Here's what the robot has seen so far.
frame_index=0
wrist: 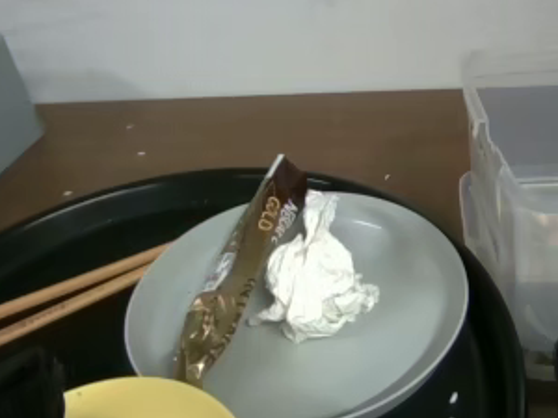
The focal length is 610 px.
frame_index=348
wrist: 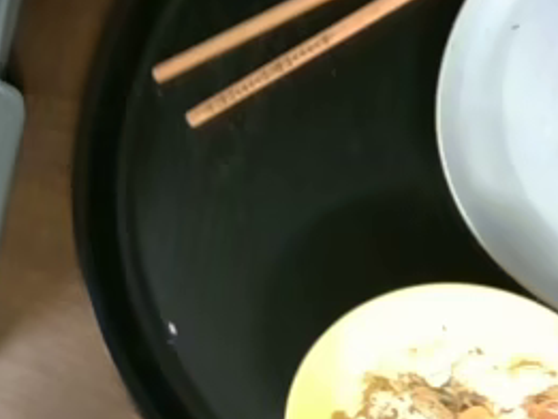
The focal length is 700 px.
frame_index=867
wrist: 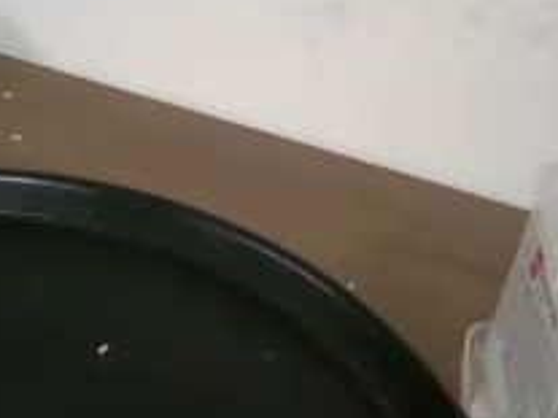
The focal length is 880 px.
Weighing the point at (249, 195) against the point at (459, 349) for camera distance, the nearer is the point at (459, 349).
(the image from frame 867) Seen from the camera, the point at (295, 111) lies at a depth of 634 mm.
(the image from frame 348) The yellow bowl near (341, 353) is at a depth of 295 mm.
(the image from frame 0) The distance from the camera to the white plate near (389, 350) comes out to 318 mm.
